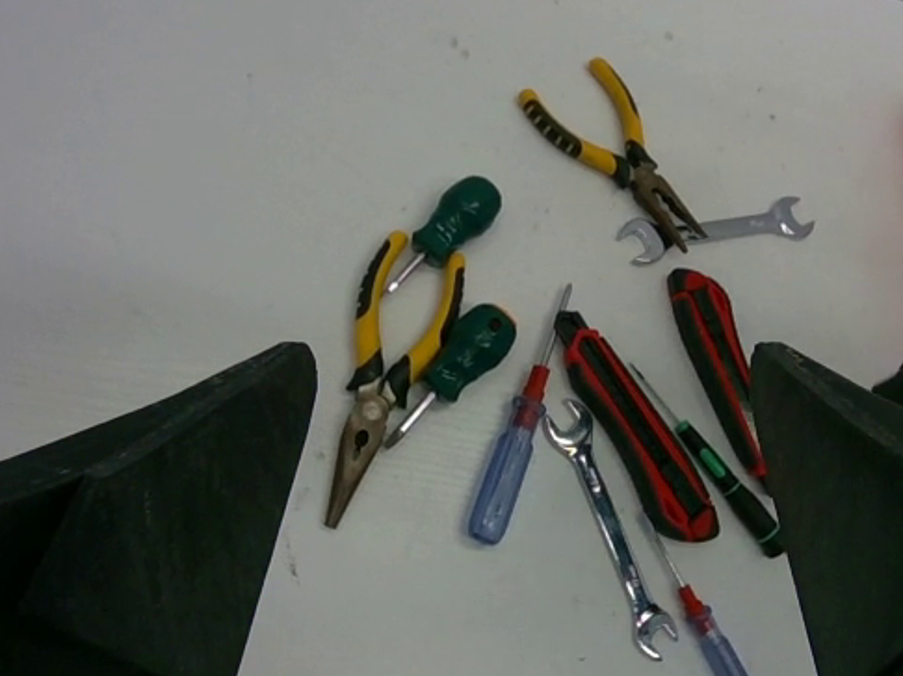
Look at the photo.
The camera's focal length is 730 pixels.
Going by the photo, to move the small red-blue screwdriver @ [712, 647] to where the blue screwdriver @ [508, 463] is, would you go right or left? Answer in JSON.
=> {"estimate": "left"}
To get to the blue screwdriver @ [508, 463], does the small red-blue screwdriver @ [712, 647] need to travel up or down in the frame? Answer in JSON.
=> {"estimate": "up"}
